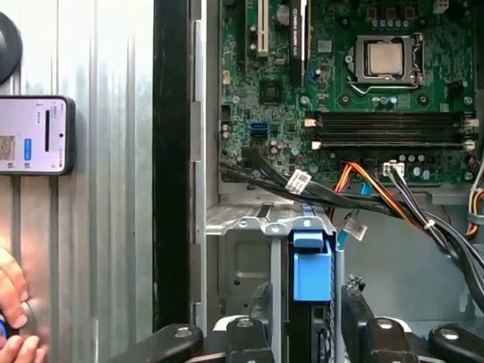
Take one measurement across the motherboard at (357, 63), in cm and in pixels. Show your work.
Real span ≈ 24.3 cm
Endpoints: (222, 63), (473, 63)
Span in the image = 473 − 222 = 251 px
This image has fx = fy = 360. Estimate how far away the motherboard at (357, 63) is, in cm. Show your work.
Distance from the camera = focal length × real span ÷ span in the image = 360 × 24.3 ÷ 251 = 34.9 cm
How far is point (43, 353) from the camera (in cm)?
35.8
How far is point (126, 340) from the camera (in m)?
0.36
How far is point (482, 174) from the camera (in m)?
0.33
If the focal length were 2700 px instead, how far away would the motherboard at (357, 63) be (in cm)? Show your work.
Distance from the camera = focal length × real span ÷ span in the image = 2700 × 24.3 ÷ 251 = 261.4 cm
